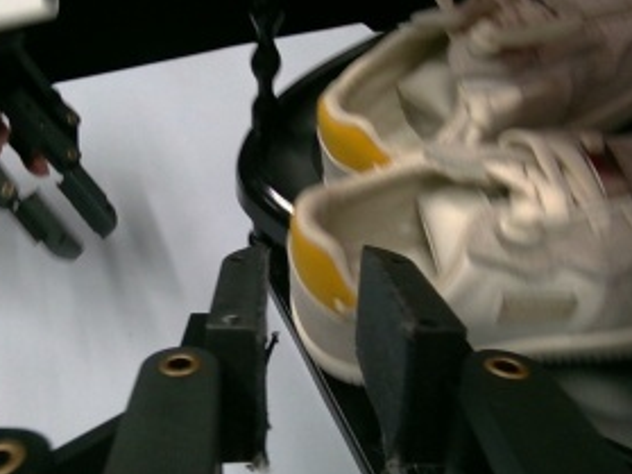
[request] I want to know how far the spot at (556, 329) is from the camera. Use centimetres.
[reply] 15.9 centimetres
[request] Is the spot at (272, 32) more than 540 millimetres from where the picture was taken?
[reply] No
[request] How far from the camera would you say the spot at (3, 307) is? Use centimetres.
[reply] 31.3 centimetres
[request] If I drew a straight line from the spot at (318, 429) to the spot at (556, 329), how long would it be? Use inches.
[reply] 6.4 inches
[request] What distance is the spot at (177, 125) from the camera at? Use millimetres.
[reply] 453 millimetres
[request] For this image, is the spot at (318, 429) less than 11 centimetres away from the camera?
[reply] No
